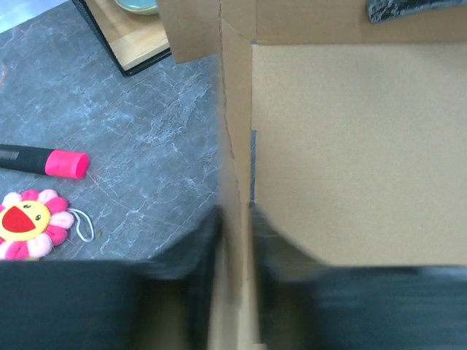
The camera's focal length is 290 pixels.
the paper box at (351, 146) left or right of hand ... right
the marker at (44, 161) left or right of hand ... left
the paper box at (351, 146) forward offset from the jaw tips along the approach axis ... 5 centimetres
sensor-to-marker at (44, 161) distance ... 27 centimetres
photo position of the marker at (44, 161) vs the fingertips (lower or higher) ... higher
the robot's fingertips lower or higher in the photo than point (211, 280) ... higher
